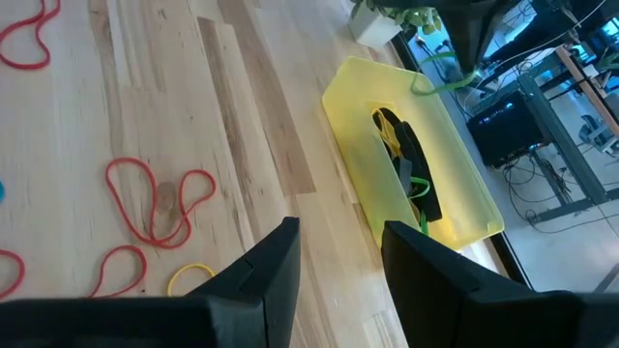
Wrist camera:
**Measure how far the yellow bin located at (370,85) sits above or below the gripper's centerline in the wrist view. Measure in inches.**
0.7 inches up.

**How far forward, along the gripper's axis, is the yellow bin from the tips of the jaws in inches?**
14.4 inches.

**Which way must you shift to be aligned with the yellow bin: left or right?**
Right.

